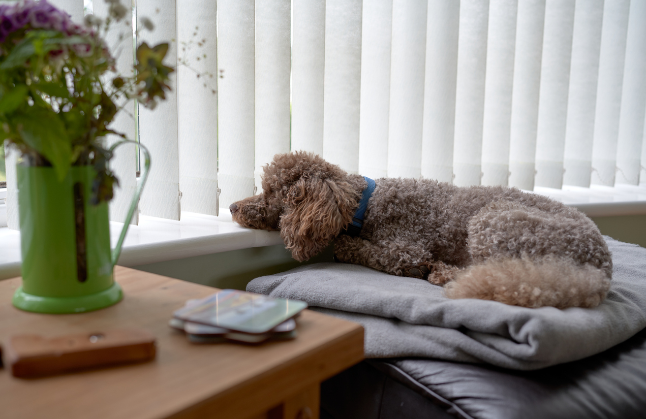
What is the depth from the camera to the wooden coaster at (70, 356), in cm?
46.4
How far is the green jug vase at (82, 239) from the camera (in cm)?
59.0
